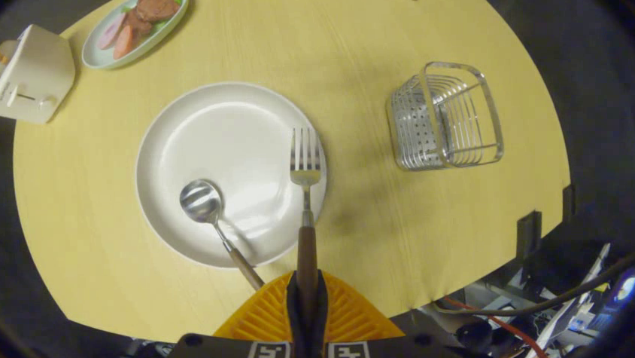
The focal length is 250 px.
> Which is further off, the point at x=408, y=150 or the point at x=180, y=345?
The point at x=408, y=150
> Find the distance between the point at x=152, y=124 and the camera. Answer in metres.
0.237 meters
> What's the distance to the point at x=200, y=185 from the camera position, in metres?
0.265 meters
